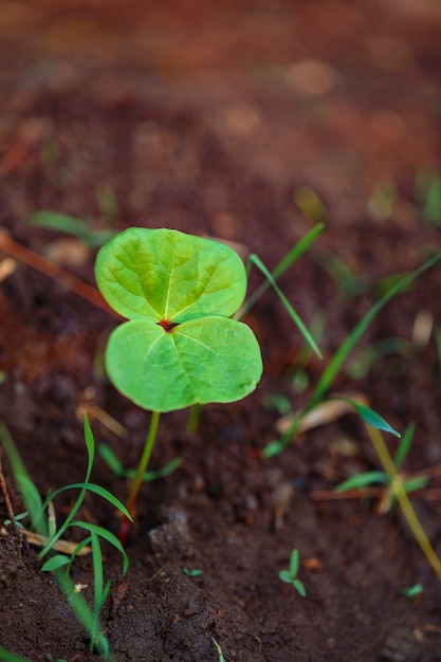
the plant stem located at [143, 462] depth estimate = 278 mm
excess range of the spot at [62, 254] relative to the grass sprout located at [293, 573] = 71 mm
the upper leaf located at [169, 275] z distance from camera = 266 mm
